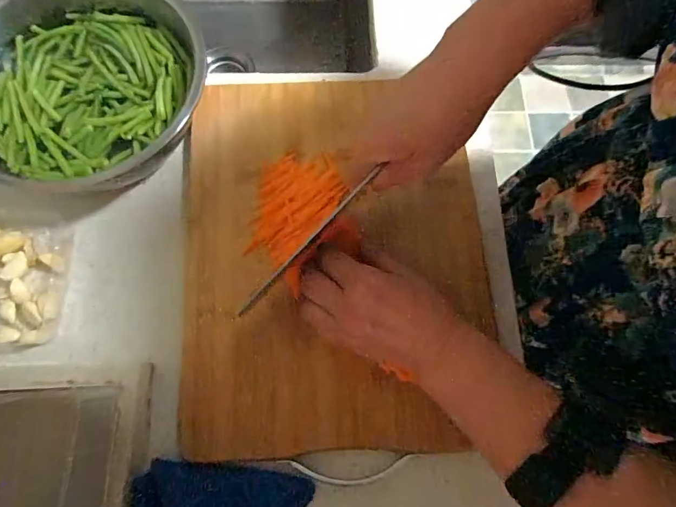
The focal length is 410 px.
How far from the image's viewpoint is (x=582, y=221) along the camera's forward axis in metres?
0.32

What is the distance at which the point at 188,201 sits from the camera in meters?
0.43

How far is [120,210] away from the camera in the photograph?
42.0cm

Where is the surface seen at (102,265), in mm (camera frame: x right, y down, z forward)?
(-247, 13, 404)

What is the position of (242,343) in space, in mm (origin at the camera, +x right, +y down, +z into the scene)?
(-90, 85, 375)

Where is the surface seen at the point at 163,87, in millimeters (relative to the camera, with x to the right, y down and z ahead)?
(-185, -175, 415)

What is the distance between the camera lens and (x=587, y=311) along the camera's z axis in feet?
1.06

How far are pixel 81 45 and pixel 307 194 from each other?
0.998 ft

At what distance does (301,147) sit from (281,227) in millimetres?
100

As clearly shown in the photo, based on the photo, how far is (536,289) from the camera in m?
0.38

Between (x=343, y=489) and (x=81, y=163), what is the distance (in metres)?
0.40

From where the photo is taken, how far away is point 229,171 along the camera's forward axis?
1.399ft

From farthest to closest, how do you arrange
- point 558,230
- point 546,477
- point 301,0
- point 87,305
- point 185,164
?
1. point 301,0
2. point 185,164
3. point 87,305
4. point 558,230
5. point 546,477

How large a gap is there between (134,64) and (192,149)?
0.356ft

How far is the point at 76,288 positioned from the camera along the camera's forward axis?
38.9cm

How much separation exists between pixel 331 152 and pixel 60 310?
316 mm

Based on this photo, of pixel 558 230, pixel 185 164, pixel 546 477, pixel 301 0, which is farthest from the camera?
pixel 301 0

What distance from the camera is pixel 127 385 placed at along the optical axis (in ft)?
1.13

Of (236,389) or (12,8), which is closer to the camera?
(236,389)

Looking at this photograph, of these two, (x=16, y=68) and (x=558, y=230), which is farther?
(x=16, y=68)

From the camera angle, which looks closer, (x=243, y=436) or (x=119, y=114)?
(x=243, y=436)

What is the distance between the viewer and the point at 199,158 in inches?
17.01

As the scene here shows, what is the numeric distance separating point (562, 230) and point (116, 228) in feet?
1.38
